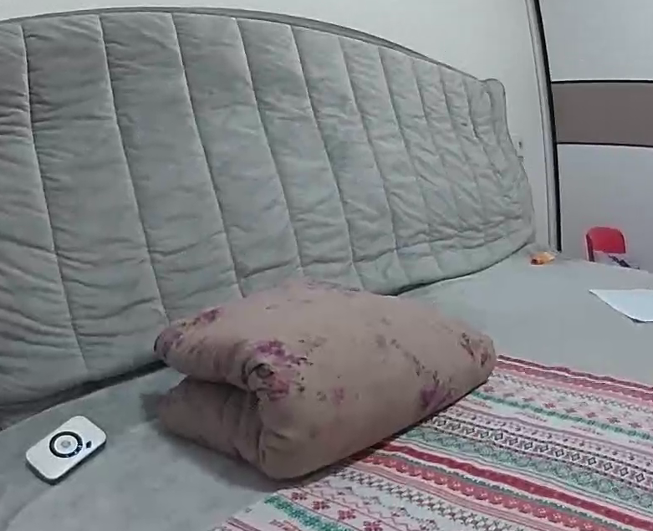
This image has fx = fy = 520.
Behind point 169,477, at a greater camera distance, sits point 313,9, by 63.7 cm.
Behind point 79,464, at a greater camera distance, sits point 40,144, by 10.3 cm.
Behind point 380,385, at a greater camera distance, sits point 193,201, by 26.2 cm.
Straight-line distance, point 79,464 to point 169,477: 11.4 cm.
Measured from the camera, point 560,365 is 69.8 cm away.
